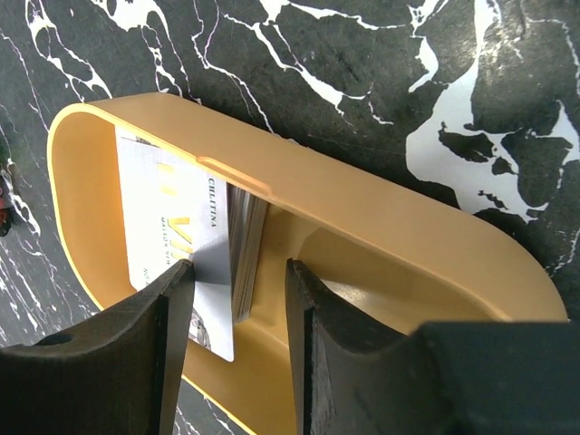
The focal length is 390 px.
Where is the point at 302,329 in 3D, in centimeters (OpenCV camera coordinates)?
(0.3, 2.7, 9.4)

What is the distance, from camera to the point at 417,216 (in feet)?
0.335

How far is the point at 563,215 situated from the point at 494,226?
17 millimetres

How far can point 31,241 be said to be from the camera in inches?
12.27

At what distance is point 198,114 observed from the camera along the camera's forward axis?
0.136m

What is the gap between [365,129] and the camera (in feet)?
0.410

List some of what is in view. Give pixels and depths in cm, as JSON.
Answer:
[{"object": "orange oval tray", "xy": [381, 195], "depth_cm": 10.8}, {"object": "credit cards", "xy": [173, 217], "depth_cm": 14.0}]

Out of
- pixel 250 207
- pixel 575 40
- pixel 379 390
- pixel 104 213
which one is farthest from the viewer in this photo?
pixel 104 213

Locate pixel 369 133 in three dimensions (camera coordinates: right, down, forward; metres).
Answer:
(0.024, -0.026, 0.125)

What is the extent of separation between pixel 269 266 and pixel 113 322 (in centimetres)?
8.6

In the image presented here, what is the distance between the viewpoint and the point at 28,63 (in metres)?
0.214

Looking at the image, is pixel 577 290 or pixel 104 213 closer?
pixel 577 290

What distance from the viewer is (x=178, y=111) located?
0.134m

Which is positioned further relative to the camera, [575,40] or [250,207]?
[250,207]

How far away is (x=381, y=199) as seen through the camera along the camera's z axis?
0.106 meters

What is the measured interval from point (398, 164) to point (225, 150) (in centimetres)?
5.3

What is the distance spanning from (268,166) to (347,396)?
0.224 feet

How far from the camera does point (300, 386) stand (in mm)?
100
